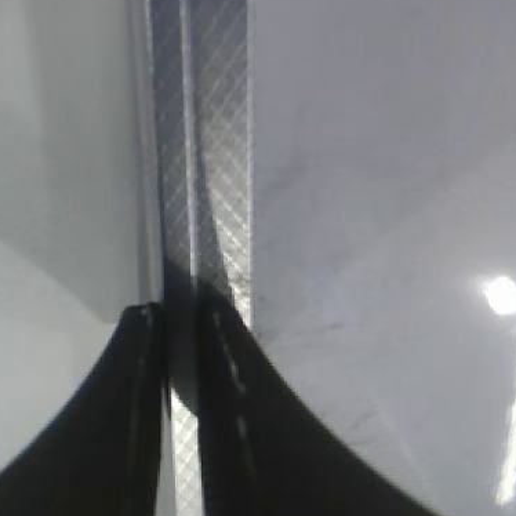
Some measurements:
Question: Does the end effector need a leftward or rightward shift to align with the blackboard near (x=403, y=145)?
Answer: right

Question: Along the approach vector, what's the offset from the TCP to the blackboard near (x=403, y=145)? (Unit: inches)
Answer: about 0.4 inches

